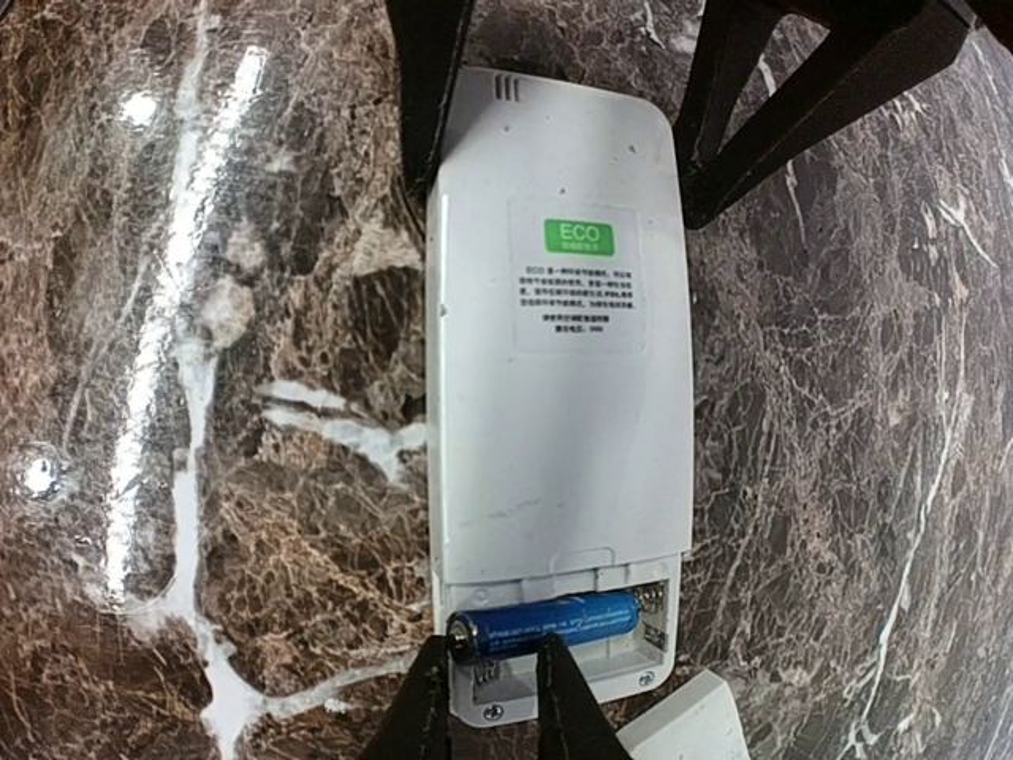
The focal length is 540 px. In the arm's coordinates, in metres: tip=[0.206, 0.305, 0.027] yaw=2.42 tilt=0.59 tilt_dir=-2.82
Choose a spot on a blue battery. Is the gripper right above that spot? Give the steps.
Blue battery: pixel (504, 632)
Where the gripper would land: (493, 656)
Error right in the image ~ 0.000 m
Error up in the image ~ 0.008 m
Image right, in the arm's axes = (cos(yaw), sin(yaw)) = (cos(2.42), sin(2.42)) = (-0.751, 0.661)
Image up, in the arm's axes = (-sin(yaw), cos(yaw)) = (-0.661, -0.751)
Move = error right * image right + error up * image up = 0.000 * (-0.751, 0.661) + 0.008 * (-0.661, -0.751) = (-0.005, -0.006) m
Target = tip + move = (0.206, 0.305) + (-0.005, -0.006) = (0.201, 0.299) m
Length of the move = sqrt((-0.005)**2 + (-0.006)**2) = 0.008 m
Lined up (within 0.02 m)? 0.008 < 0.02, so yes
